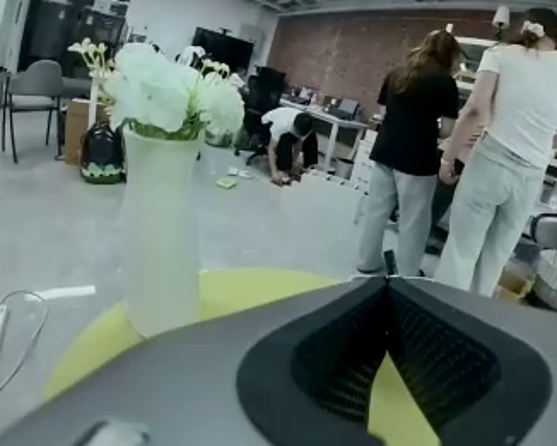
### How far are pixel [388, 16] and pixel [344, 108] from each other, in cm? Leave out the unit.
152.5

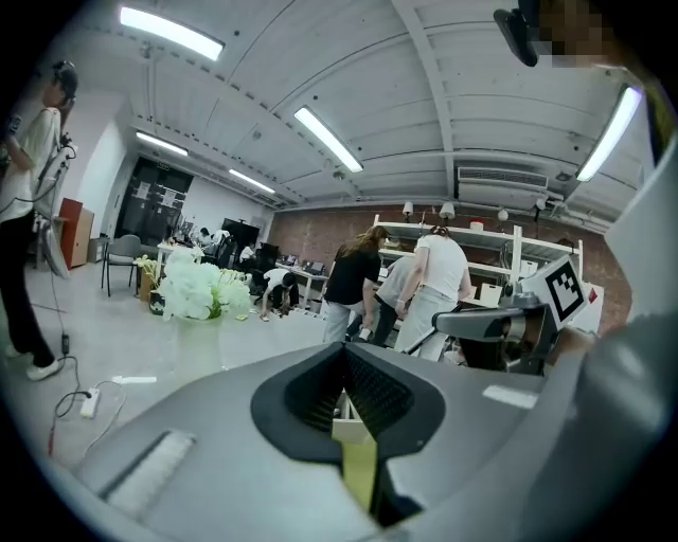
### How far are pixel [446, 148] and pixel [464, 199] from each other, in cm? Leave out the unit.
103.6

